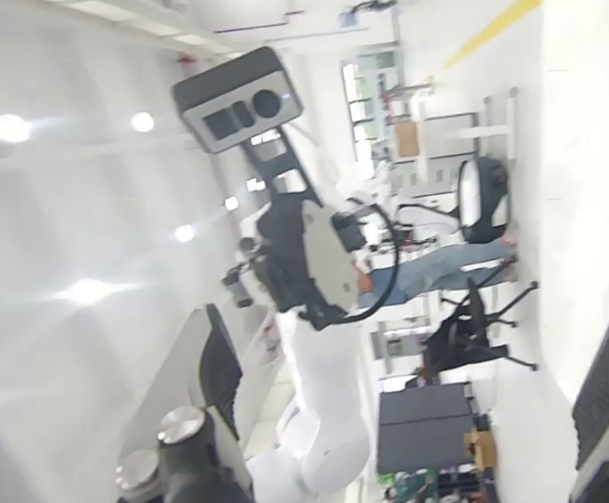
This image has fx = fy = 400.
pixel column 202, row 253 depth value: 688cm.
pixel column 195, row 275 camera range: 669cm.
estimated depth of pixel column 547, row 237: 40cm.
